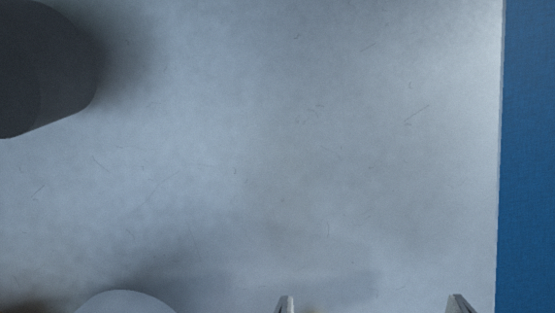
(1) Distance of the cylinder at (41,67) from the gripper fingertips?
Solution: About 14.6 cm
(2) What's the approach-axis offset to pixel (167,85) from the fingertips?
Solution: About 2.9 cm
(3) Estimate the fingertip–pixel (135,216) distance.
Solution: About 11.6 cm
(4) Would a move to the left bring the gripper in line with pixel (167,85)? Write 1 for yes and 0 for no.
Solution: 1
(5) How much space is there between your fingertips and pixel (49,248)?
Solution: About 16.0 cm
